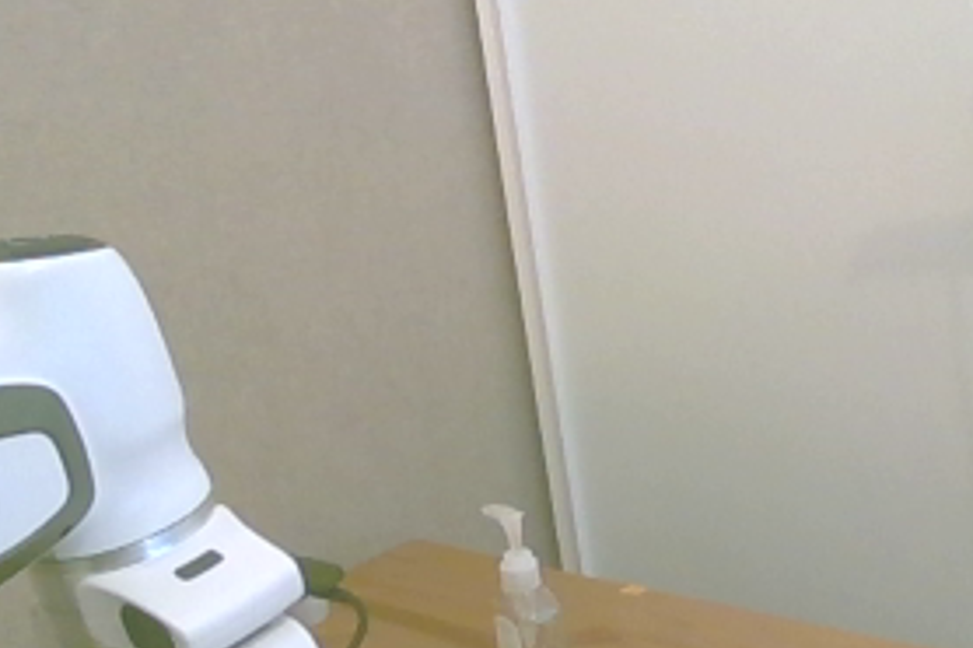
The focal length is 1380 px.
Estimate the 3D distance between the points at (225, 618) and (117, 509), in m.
0.068
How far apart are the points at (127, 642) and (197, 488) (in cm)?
7.3
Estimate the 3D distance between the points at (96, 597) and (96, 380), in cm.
9.6
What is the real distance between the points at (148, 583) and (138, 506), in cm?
3.4
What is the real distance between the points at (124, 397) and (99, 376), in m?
0.014
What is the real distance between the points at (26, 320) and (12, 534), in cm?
8.7
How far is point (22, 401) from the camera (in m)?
0.544
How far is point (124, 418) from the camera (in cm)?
58.7
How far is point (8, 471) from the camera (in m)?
0.534
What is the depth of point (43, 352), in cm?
56.2
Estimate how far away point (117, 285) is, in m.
0.587
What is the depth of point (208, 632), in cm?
57.7
